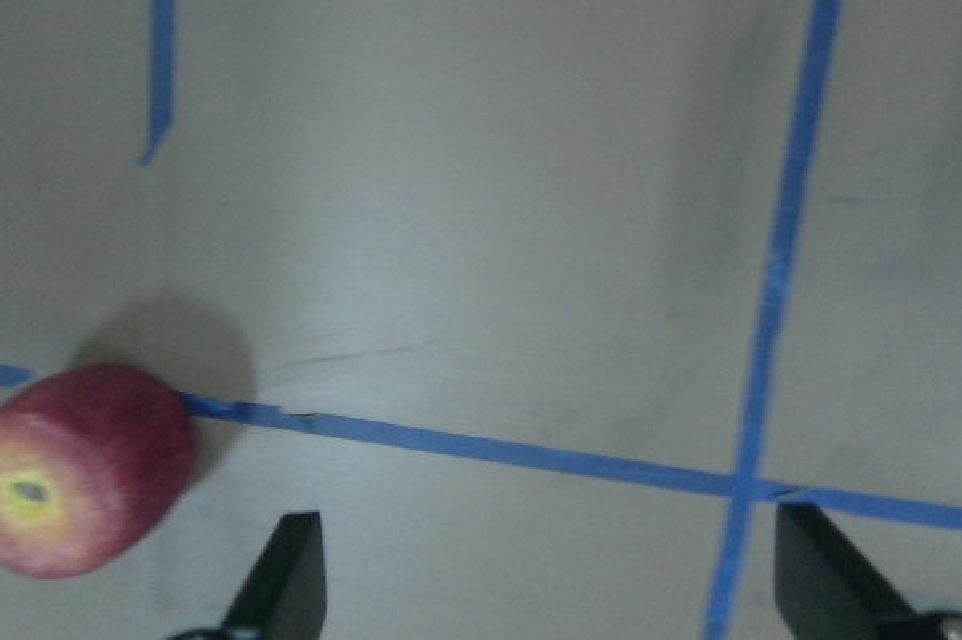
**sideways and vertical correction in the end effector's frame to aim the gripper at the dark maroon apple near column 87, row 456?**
15.3 centimeters left / 2.4 centimeters down.

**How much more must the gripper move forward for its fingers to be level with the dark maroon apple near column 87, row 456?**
9.8 centimeters.

